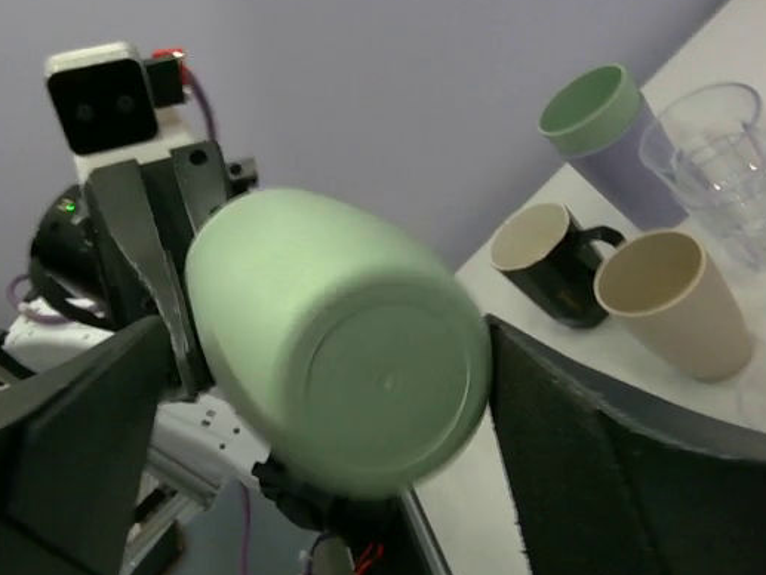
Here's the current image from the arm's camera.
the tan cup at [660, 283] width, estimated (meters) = 0.070
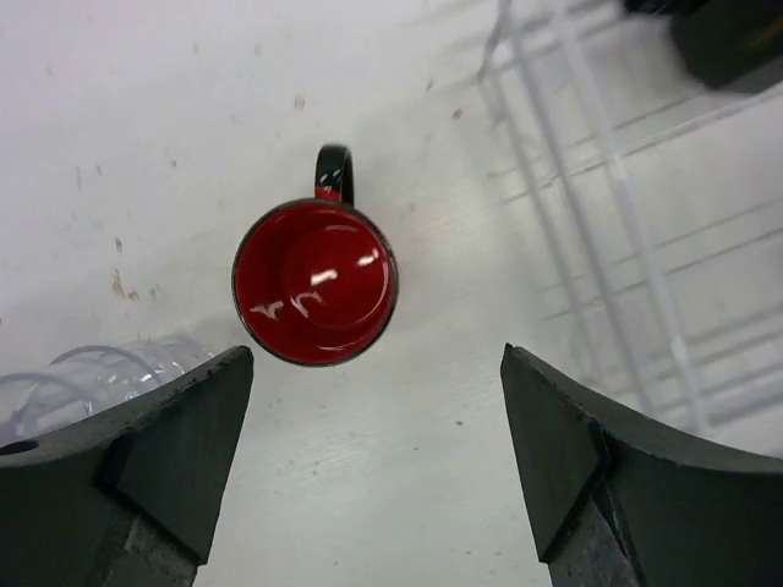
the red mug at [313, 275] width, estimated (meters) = 0.084
